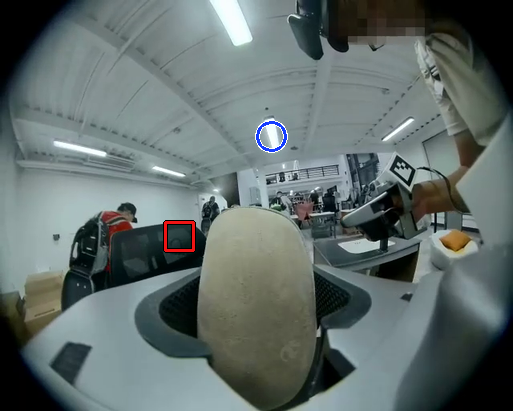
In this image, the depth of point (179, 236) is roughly 0.4 meters.
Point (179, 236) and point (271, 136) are 2.5 meters apart.
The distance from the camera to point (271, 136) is 2.3 meters.
